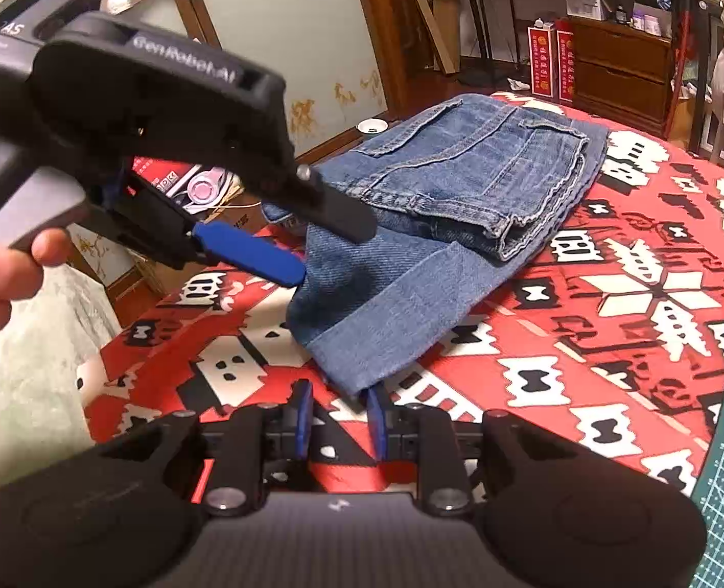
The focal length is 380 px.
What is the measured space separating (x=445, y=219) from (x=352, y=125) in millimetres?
1554

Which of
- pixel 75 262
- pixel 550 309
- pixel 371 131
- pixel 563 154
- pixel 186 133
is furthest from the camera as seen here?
pixel 371 131

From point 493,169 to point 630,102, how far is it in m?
1.71

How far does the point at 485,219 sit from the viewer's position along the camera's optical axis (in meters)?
0.18

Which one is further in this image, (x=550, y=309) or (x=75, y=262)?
(x=75, y=262)

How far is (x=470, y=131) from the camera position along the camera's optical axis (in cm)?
27.4

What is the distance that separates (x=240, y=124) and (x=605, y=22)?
6.138ft

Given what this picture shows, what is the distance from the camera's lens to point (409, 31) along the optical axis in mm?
2040

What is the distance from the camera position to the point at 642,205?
232 mm

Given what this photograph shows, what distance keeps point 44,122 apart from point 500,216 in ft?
0.66

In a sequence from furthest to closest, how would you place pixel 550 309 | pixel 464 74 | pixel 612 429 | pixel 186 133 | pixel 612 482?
pixel 464 74 > pixel 550 309 > pixel 612 429 > pixel 186 133 > pixel 612 482

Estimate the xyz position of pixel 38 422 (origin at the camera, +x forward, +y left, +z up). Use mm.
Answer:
(232, 288, -117)

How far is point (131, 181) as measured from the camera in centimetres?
14.2

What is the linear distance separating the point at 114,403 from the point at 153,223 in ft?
0.42

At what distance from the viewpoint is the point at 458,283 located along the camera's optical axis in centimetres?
16.6

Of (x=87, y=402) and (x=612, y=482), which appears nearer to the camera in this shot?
(x=612, y=482)

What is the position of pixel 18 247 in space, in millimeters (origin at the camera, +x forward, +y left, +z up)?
(92, 121, 17)

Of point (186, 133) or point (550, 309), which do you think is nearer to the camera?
point (186, 133)

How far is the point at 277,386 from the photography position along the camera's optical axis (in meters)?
0.19

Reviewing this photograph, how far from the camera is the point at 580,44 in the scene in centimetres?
126.5

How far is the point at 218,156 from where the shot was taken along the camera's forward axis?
109 millimetres

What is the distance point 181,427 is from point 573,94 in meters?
2.06

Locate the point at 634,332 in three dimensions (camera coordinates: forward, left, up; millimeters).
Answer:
(167, -149, -20)
